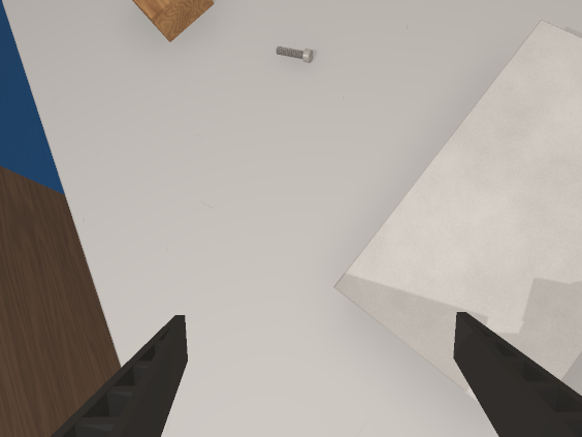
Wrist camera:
i need the depth for the bolt located at [296, 53]
(Unit: cm) Roughly is fine. Tell me briefly.
The camera is 35 centimeters from the bolt located at [296, 53].
What distance is the surface at [526, 233] from the camera at, in cm? Roughly is fine. Tell me briefly.
It's 24 centimeters away.
Between the surface at [491, 85] and the surface at [253, 316], which is nearer the lens? Tell me briefly.
Closer: the surface at [491, 85]
